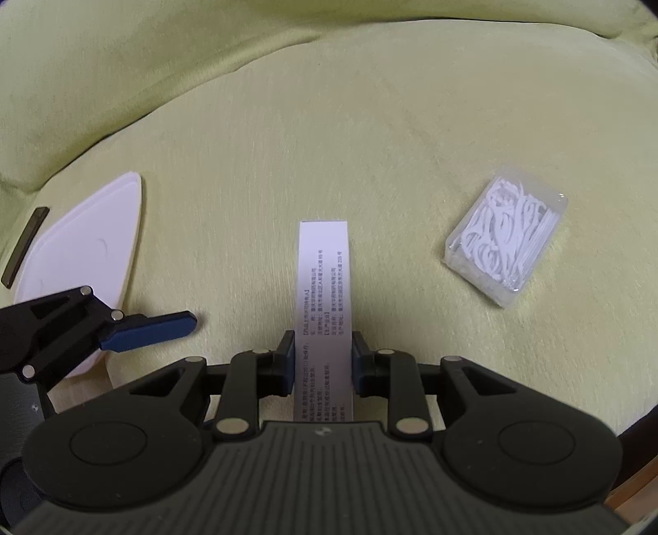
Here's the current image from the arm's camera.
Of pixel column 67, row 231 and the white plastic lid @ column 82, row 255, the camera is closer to the white plastic lid @ column 82, row 255.
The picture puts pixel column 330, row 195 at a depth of 23.8 centimetres.
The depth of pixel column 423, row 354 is 17.1 centimetres.
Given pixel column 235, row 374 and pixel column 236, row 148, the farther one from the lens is pixel column 236, row 148.
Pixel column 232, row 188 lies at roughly 26.3 centimetres from the camera.
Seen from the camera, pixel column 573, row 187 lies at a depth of 18.7 centimetres.
